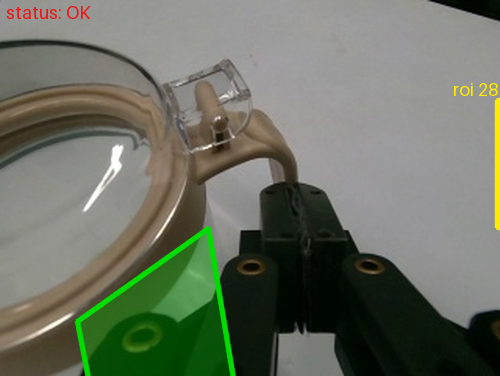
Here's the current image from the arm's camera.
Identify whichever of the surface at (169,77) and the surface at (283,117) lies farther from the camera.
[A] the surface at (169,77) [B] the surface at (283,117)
A
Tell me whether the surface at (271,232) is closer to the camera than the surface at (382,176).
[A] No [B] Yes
B
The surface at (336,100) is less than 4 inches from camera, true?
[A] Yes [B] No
B
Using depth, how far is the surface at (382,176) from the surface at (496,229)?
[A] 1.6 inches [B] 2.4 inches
B
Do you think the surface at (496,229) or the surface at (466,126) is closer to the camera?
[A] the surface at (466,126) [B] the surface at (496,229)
B
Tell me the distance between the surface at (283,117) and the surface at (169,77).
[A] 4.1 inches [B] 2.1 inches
A
